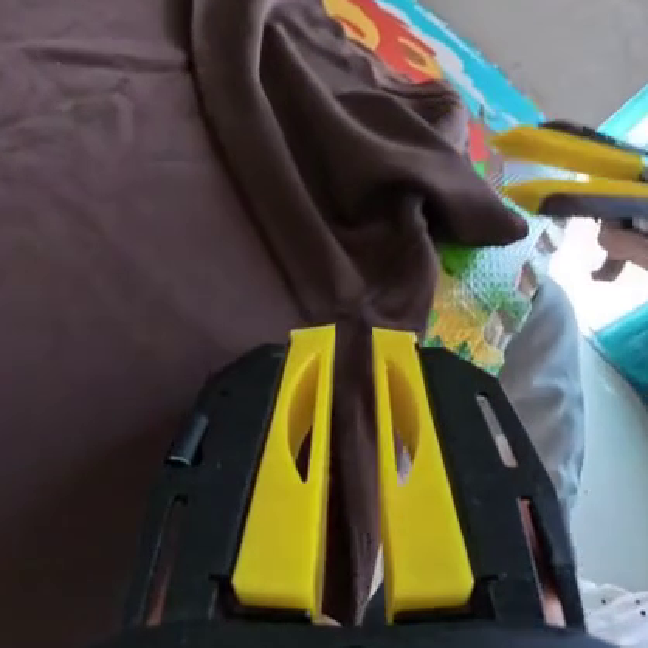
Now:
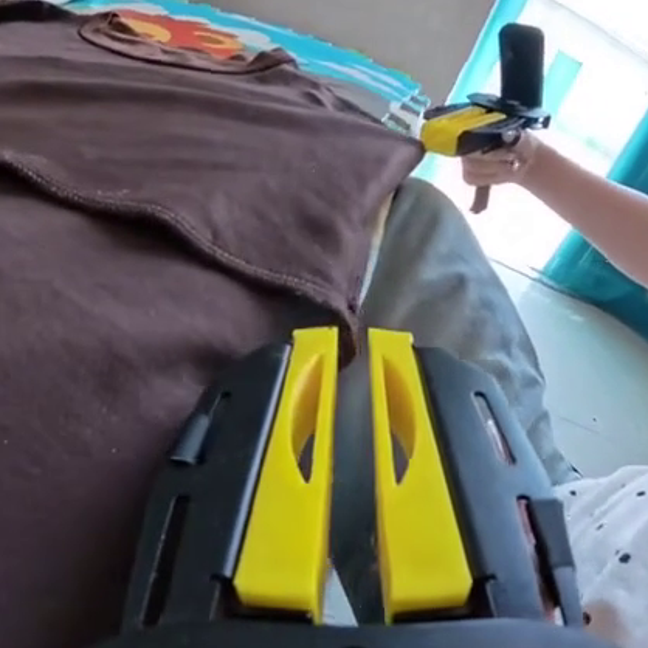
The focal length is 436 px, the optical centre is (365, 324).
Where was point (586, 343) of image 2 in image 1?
[608, 415]
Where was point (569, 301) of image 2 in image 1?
[607, 370]
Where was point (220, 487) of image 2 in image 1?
on the gripper
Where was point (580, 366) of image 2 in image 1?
[594, 436]
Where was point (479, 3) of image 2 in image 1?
[644, 68]
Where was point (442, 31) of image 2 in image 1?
[598, 79]
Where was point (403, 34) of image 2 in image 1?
[561, 67]
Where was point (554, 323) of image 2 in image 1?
[587, 386]
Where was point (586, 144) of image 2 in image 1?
out of view
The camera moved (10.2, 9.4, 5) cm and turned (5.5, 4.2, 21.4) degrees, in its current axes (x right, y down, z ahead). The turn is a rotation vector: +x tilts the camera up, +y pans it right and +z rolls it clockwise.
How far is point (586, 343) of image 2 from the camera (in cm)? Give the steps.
Match in image 1: (608, 415)
Lens distortion: too large to triangulate
Depth ≈ 179.4 cm
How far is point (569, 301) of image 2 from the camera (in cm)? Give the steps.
Match in image 1: (607, 370)
Lens distortion: too large to triangulate
Depth ≈ 198.8 cm
